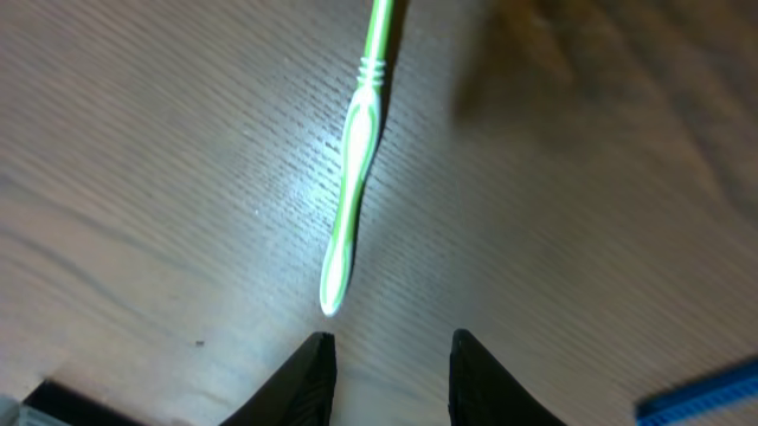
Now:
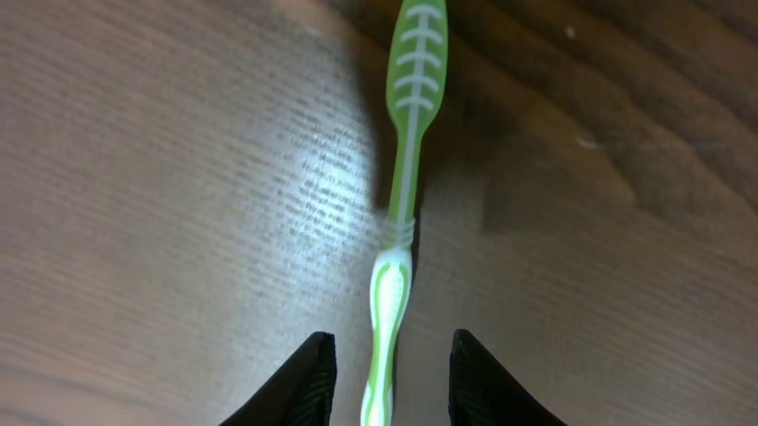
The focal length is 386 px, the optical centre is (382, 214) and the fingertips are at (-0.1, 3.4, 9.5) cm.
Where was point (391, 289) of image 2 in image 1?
[360, 135]
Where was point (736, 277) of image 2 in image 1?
[656, 174]
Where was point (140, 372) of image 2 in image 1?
[137, 209]
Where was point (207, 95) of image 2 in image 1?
out of view
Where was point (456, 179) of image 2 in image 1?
[427, 43]
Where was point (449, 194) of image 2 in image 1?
[419, 58]
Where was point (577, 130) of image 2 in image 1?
[531, 6]
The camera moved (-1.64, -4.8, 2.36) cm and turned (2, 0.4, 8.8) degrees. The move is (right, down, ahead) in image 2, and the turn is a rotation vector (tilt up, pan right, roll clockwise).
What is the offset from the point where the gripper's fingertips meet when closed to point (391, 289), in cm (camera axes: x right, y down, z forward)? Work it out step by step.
In image 1: (360, 135)
Lens distortion: small
Corrected for the turn = (360, 135) rotated by (-2, -0.4, -8.8) degrees = (347, 153)
Disparity in y = 153 − 289 = -136 px
Pixels from centre = 153 − 214 = -61 px
Depth = (focal length × move down − pixels from centre × move ahead) ÷ disparity = (386 × (-4.8) − (-61) × 2.36) ÷ (-136) = (-1852.8 − (-143.96)) ÷ (-136) = -1708.84 ÷ (-136) = 12.6 cm
Right of the camera = (x − centre x) × depth ÷ focal length = (391 − 382) × 12.6 ÷ 386 = 0.3 cm
Down from the camera = (y − centre y) × depth ÷ focal length = (289 − 214) × 12.6 ÷ 386 = 2.4 cm
From the fingertips = (right, down, depth) − fingertips = (0.3, 2.4, 12.6) − (-0.1, 3.4, 9.5) = (0.4, -1.0, 3.1) cm
Is that point where the fingertips would close? no
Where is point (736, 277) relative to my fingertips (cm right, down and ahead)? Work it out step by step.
In image 1: (656, 174)
Lens distortion: small
Corrected for the turn = (656, 174) rotated by (-2, -0.4, -8.8) degrees = (642, 147)
Disparity in y = 147 − 277 = -130 px
Pixels from centre = 147 − 214 = -67 px
Depth = (focal length × move down − pixels from centre × move ahead) ÷ disparity = (386 × (-4.8) − (-67) × 2.36) ÷ (-130) = (-1852.8 − (-158.12)) ÷ (-130) = -1694.68 ÷ (-130) = 13.0 cm
Right of the camera ≈ 12.1 cm
Down from the camera ≈ 2.2 cm
From the fingertips = (right, down, depth) − fingertips = (12.1, 2.2, 13.0) − (-0.1, 3.4, 9.5) = (12.2, -1.2, 3.5) cm
Is that point where the fingertips would close? no
